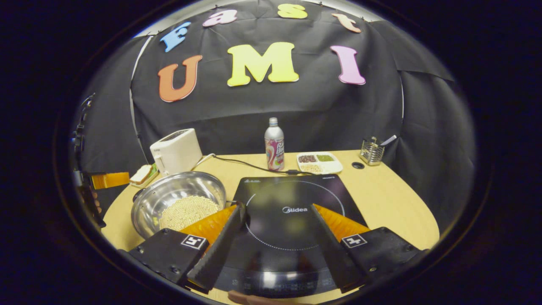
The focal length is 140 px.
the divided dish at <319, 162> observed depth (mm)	495
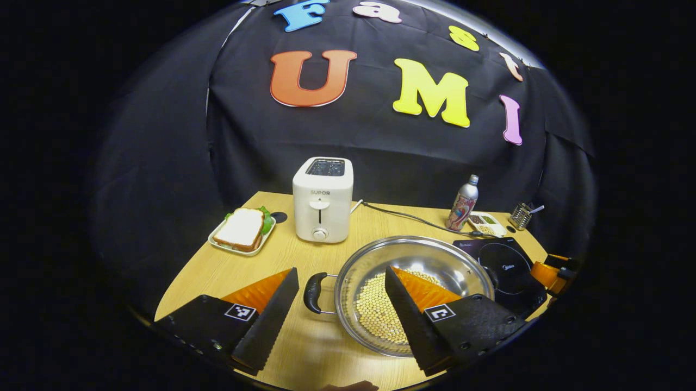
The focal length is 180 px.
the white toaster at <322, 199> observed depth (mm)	310
